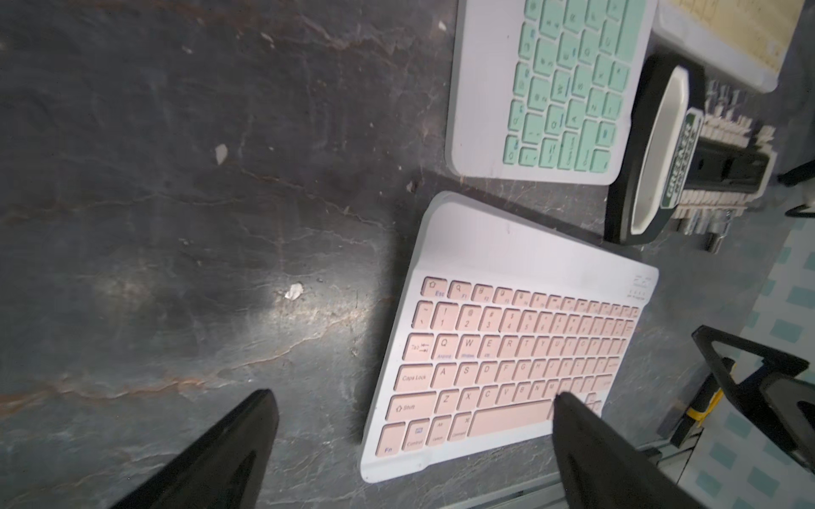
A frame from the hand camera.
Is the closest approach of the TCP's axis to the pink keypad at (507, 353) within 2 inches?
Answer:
No.
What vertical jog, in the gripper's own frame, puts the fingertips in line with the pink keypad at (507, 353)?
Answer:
Down: 2.4 inches.
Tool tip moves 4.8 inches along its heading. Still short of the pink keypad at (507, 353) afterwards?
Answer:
No.
